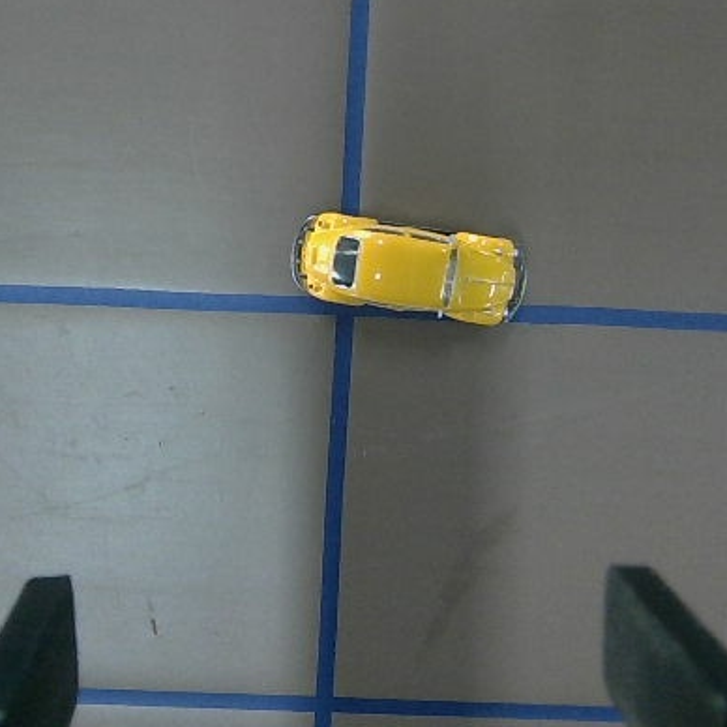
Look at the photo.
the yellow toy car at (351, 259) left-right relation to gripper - Right.
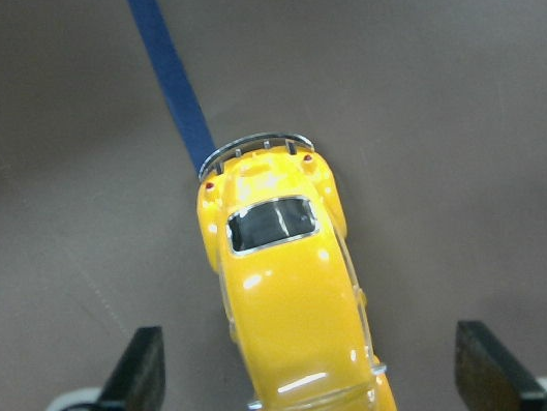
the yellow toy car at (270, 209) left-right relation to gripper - Left.
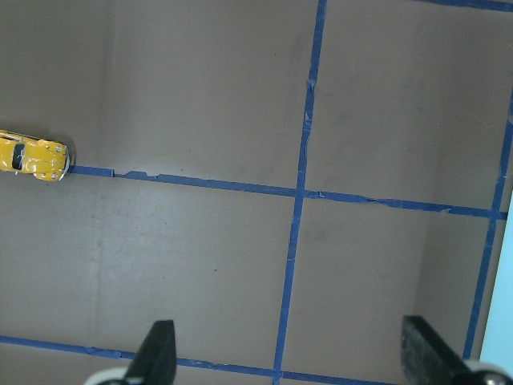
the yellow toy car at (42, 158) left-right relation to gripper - Left.
